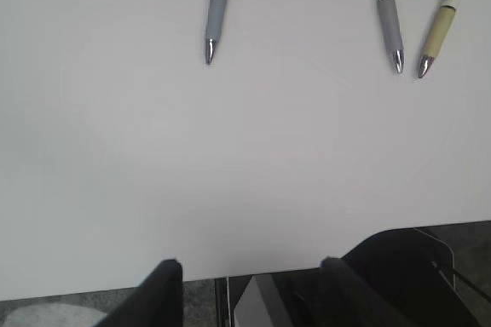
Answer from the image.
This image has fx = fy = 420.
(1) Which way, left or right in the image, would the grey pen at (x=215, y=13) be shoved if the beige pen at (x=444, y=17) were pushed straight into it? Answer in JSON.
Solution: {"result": "left"}
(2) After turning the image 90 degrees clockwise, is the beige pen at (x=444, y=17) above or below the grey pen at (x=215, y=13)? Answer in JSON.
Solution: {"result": "below"}
